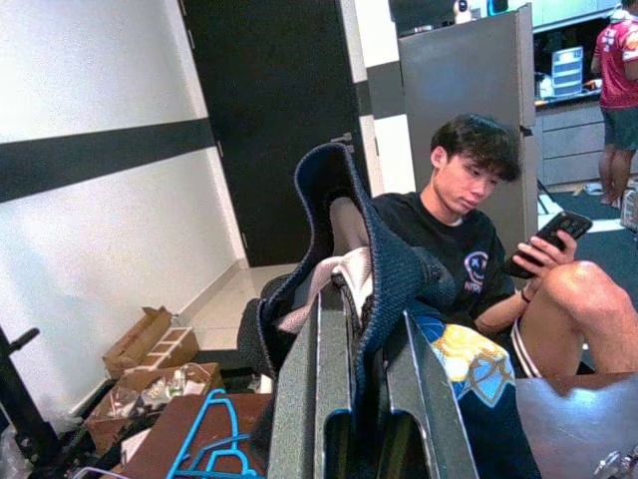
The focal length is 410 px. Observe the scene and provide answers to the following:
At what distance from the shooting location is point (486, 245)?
3.318 feet

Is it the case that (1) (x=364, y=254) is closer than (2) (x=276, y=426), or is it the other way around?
(2) (x=276, y=426)

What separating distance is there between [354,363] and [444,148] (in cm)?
97.6

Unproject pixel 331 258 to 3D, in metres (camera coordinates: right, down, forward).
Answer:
(0.003, 0.006, 0.114)

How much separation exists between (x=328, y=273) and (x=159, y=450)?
61.7cm

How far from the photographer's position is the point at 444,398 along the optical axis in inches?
2.68

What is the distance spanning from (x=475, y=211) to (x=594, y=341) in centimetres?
45.6

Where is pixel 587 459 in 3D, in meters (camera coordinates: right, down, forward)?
(0.303, 0.252, 0.462)

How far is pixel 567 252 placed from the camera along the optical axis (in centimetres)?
74.0

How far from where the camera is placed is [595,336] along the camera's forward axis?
0.658m

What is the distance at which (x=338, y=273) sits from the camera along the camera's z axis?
0.098 m

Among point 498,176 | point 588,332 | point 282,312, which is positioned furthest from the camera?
point 498,176

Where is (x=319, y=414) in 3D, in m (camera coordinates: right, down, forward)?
(0.000, 0.028, 0.064)

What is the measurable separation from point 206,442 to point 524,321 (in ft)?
2.100

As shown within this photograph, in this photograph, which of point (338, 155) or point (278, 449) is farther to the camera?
point (338, 155)

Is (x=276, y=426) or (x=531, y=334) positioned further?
(x=531, y=334)

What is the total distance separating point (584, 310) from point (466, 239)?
0.371 meters

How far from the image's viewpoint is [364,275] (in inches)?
3.71

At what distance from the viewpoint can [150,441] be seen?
2.017ft

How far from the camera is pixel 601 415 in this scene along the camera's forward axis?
518mm

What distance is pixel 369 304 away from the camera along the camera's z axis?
0.275 ft

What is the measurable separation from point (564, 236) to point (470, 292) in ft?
0.947

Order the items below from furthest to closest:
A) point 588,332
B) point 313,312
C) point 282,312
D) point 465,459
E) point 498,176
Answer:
point 498,176, point 588,332, point 282,312, point 313,312, point 465,459
